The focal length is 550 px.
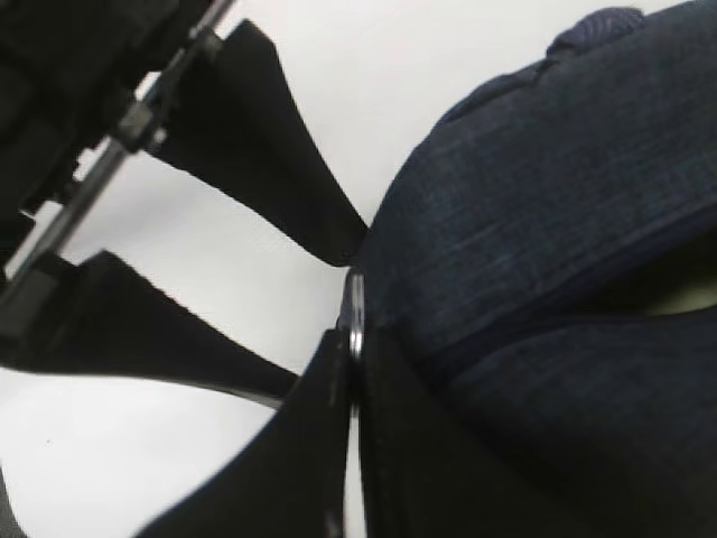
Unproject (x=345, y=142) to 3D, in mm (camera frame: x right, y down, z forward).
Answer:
(-11, -77, 402)

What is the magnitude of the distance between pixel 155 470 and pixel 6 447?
0.273 feet

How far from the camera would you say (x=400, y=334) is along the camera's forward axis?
115mm

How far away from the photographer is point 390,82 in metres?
0.442

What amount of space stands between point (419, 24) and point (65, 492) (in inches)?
17.01

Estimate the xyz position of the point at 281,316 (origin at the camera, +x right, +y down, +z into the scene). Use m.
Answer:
(-0.046, 0.039, 0.318)

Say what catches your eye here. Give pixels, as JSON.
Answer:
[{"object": "ring", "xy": [355, 315]}]

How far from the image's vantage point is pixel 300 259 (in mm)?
341

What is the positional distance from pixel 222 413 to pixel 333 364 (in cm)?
21.1

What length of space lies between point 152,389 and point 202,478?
0.058 m

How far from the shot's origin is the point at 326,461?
2.82 inches

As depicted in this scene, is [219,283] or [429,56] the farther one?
[429,56]

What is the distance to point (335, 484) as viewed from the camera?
0.068m

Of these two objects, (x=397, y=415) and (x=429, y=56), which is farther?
(x=429, y=56)

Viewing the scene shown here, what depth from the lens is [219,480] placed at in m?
0.067

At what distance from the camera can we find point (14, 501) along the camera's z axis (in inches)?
10.59

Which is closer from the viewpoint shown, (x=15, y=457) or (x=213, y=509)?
(x=213, y=509)

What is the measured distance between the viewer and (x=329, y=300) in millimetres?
321
